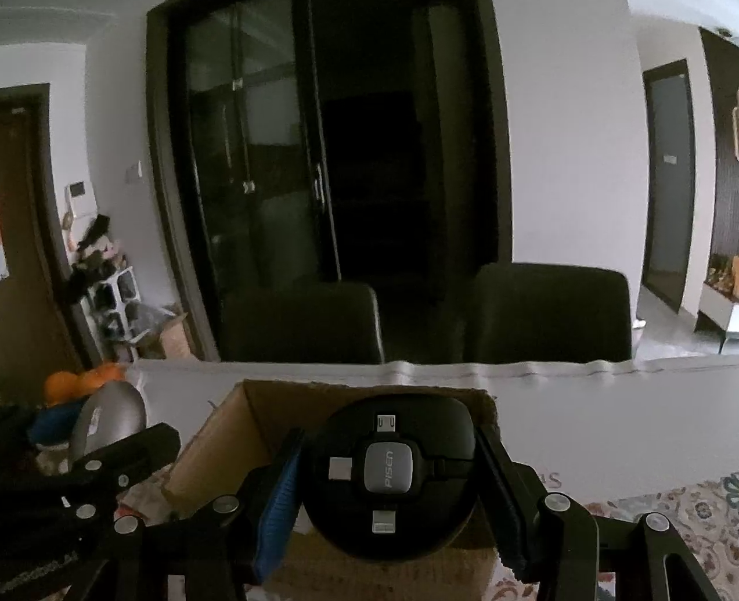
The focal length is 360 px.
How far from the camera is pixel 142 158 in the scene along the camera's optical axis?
1.421 meters

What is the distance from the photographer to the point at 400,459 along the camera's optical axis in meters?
0.090

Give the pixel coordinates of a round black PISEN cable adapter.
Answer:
[392,477]

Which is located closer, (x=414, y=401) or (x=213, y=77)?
(x=414, y=401)

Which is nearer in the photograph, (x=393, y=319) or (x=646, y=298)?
(x=393, y=319)

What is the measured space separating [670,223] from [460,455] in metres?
3.411

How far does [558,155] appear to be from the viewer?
111.3 cm

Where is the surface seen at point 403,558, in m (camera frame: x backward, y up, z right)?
(-0.078, -0.069, 0.008)

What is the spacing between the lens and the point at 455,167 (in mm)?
1414

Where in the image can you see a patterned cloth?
[731, 523]

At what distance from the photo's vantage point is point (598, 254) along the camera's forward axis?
1.218 meters

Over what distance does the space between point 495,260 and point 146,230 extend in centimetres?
166.3

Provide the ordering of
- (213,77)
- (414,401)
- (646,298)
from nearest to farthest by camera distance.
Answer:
(414,401), (213,77), (646,298)

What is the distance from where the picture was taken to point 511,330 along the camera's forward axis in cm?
71.5

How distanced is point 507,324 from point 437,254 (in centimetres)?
87.9

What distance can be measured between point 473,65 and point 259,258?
4.258ft

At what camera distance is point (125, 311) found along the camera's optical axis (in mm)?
1586

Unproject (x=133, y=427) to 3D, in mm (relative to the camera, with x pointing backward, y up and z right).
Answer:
(-125, -51, -105)

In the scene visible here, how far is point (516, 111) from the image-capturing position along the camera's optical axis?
1086mm
